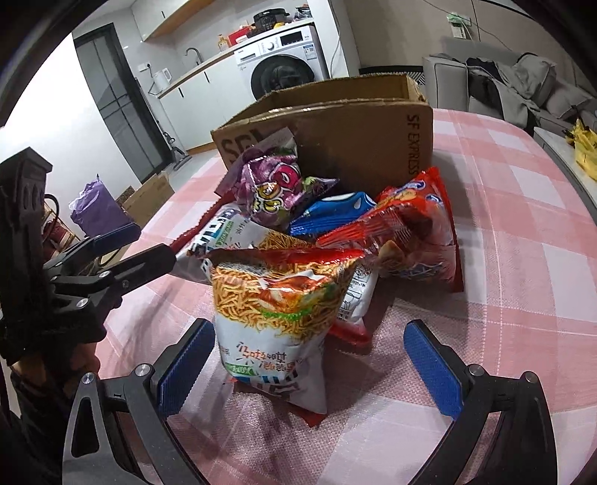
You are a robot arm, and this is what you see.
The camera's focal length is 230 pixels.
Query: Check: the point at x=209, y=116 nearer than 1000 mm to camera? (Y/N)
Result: N
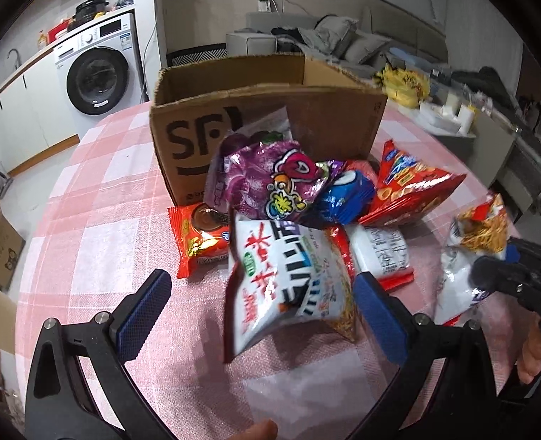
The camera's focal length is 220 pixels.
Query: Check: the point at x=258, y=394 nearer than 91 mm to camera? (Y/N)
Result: N
